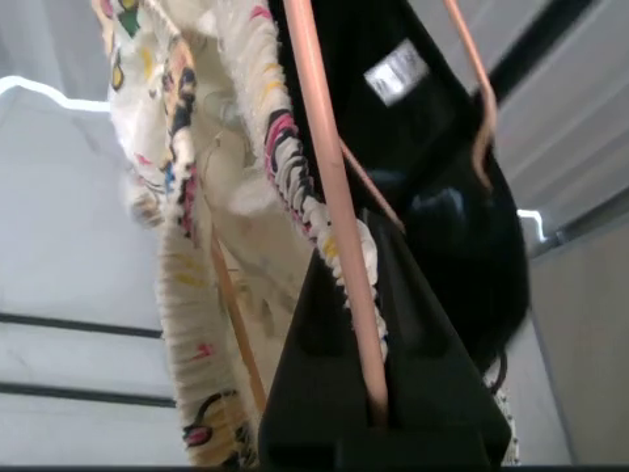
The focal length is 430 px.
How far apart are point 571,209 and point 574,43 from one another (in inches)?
30.33

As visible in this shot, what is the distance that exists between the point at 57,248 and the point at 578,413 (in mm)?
1591

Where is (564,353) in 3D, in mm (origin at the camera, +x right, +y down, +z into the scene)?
(827, 388, 1386)

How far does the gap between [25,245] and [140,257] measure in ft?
0.90

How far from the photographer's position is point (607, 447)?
1.21m

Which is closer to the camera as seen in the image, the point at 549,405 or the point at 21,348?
the point at 21,348

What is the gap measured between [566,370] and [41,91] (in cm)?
185.7

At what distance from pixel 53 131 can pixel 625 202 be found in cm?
184.7

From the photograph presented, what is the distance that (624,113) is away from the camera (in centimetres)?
125.8

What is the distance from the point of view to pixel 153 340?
1.06 m

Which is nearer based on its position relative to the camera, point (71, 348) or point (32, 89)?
point (71, 348)

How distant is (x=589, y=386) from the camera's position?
1.29 metres

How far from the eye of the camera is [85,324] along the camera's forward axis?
40.26 inches

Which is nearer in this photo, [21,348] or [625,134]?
[21,348]

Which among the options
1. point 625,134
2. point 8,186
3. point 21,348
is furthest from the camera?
point 625,134

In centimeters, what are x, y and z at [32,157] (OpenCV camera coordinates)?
(-78.8, -21.8, 118.5)

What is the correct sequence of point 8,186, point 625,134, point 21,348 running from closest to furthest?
point 21,348, point 8,186, point 625,134

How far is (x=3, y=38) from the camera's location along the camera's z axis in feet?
3.70

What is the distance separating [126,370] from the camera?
3.330 ft

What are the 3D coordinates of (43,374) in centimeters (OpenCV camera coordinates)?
(-60.8, 31.1, 95.4)

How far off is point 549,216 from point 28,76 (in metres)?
1.90

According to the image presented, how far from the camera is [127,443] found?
94.7 centimetres

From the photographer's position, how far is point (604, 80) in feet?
3.78
